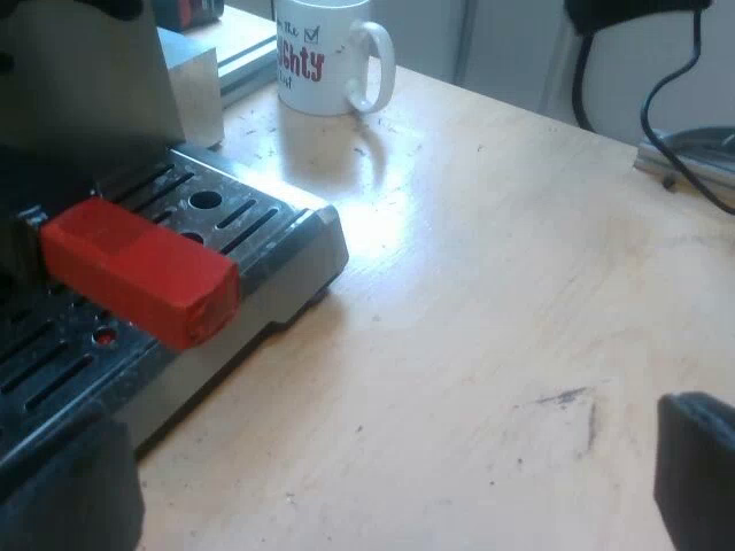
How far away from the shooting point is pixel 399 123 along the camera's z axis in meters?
0.61

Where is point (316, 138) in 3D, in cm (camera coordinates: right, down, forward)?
(-5.1, -12.9, 58.1)

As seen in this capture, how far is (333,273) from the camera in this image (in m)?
0.43

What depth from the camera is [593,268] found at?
19.04 inches

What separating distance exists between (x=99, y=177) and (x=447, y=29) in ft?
3.32

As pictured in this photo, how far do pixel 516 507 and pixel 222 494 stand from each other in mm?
142

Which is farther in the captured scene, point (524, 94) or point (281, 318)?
point (524, 94)

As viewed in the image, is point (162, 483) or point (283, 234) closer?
point (162, 483)

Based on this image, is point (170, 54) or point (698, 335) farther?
point (170, 54)

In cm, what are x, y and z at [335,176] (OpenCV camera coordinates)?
(-3.2, -9.1, 54.2)

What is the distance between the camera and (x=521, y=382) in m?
0.40

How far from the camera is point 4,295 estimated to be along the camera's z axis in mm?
341

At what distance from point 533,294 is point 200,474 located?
239mm

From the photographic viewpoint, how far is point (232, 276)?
166 mm

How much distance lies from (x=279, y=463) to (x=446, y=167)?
305 millimetres

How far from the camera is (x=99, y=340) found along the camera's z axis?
0.33 m

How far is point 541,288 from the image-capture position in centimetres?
46.3

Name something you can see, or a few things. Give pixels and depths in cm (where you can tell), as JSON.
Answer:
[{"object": "white mug", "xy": [326, 52], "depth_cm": 57.1}, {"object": "wooden table", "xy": [494, 288], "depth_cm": 46.0}, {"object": "espresso machine", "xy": [172, 80]}]
